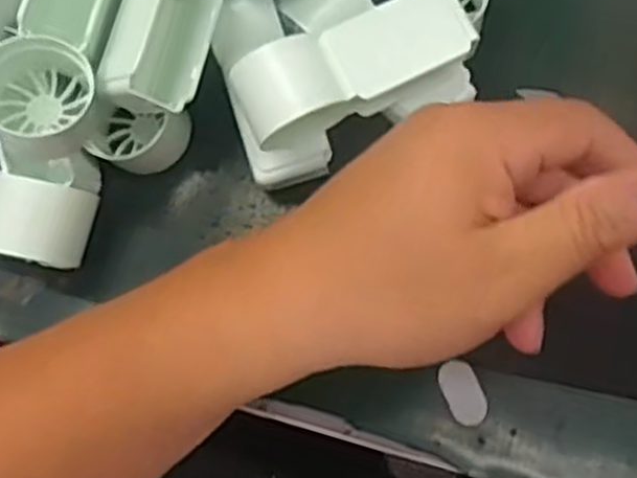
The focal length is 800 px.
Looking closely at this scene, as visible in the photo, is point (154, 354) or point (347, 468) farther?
point (347, 468)

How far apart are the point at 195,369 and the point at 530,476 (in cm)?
14.7

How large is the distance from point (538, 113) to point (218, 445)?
45.3 cm

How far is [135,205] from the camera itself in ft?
1.186

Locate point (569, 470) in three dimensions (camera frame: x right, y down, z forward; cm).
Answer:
(9.9, 9.0, 31.9)

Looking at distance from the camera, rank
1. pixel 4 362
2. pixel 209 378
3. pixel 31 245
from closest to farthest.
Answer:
pixel 209 378, pixel 4 362, pixel 31 245

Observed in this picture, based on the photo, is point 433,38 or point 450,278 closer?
point 450,278

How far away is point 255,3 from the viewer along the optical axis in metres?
0.327

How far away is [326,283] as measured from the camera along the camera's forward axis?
0.228 metres

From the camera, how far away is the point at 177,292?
10.25 inches

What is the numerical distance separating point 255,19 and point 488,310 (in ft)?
0.553

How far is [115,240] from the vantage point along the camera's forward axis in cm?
36.2

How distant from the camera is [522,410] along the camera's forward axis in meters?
0.328

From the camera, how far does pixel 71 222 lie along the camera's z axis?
0.332 meters

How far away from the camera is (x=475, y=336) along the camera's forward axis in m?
0.229

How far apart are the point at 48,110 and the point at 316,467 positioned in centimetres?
38.6

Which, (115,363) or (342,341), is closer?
(342,341)

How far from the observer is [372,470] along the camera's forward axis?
0.608 m

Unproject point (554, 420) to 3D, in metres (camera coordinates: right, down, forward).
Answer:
(0.095, 0.072, 0.326)

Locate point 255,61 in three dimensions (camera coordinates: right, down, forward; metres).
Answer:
(-0.023, -0.066, 0.295)

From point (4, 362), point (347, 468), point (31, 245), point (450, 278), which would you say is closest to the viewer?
point (450, 278)

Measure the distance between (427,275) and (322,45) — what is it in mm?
117

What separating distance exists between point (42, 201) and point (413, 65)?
15.4 cm
